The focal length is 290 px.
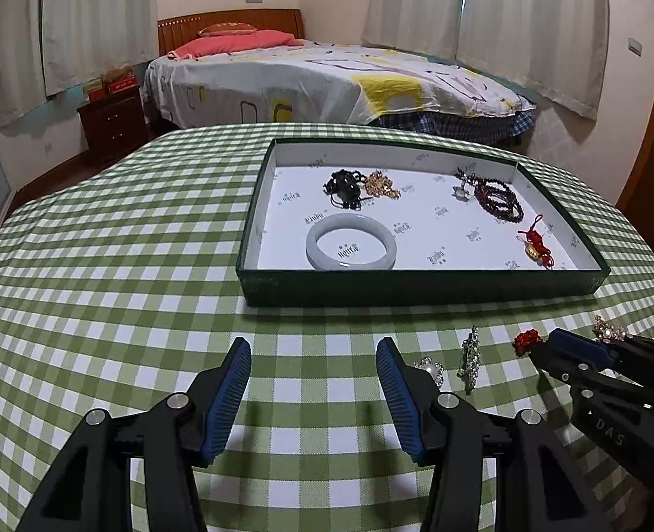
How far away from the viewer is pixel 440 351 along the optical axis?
6.62 inches

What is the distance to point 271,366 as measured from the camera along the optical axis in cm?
15.7

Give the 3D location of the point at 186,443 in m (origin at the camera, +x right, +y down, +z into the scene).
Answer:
(-0.036, 0.046, 0.059)

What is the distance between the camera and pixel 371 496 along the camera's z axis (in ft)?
0.352

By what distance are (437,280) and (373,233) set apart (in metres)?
0.083

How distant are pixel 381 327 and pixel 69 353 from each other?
8.75 inches

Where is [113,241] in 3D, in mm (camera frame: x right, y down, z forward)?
(-205, -25, 227)

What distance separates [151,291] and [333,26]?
2.746 meters

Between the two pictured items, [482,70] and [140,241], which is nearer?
[140,241]

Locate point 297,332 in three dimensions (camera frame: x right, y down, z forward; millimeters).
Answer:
(-18, 40, 175)

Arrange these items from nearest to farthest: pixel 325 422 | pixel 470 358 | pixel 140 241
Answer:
1. pixel 325 422
2. pixel 470 358
3. pixel 140 241

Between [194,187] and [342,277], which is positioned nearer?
[342,277]

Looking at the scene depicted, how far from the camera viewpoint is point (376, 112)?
520mm

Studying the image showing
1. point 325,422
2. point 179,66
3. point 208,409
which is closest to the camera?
point 208,409

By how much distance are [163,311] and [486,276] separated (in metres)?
0.218

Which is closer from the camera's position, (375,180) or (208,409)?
(208,409)

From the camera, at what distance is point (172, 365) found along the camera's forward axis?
5.92 inches

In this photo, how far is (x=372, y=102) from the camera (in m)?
0.515

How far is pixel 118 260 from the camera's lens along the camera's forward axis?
0.687ft

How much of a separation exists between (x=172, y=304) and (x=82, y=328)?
0.080 m

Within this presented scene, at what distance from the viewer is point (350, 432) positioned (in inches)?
5.20

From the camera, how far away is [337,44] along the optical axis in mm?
1950

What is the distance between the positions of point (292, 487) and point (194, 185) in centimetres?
30.2
